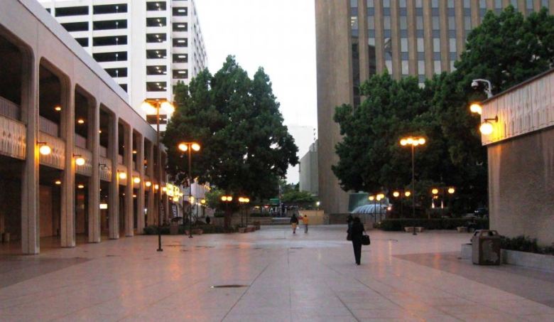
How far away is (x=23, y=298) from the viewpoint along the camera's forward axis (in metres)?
11.5

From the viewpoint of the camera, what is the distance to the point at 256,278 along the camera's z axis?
14.7 m

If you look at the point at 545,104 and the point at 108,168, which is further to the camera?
the point at 108,168

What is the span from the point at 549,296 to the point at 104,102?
2921 centimetres

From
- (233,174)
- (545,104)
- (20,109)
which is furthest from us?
(233,174)

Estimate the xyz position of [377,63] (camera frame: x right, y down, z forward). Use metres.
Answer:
(13.87, -13.43, 79.00)

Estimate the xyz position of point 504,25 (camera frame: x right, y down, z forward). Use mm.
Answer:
(12549, -7479, 31562)

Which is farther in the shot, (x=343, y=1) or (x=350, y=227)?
(x=343, y=1)

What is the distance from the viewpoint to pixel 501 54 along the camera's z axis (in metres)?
30.9

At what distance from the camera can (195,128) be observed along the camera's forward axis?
49219 millimetres

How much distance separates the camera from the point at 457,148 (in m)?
33.0

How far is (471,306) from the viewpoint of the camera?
1009 centimetres

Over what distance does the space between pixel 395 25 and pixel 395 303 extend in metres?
74.2

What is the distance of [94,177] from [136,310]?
25369 mm

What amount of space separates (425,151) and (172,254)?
95.9 ft

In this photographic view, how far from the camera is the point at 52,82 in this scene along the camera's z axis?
99.6 feet

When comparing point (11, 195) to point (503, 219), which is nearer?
point (503, 219)

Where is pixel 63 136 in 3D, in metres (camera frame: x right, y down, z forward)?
(-10.72, -1.21, 28.77)

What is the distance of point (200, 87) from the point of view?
170ft

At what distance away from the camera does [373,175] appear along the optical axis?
52469 millimetres

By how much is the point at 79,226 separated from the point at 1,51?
29.6 meters

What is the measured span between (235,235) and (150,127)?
14.5 metres

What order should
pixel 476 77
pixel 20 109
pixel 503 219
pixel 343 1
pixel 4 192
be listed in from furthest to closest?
1. pixel 343 1
2. pixel 4 192
3. pixel 476 77
4. pixel 20 109
5. pixel 503 219
